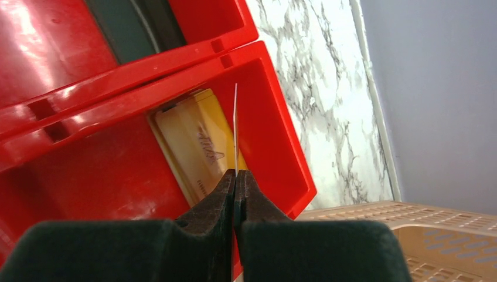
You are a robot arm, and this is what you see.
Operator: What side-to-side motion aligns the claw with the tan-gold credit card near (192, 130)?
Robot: left: 39 mm
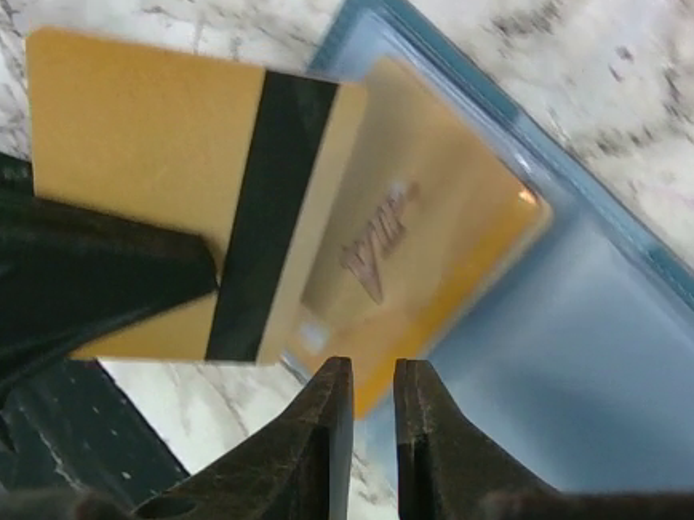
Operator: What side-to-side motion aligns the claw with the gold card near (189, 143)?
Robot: left: 31 mm
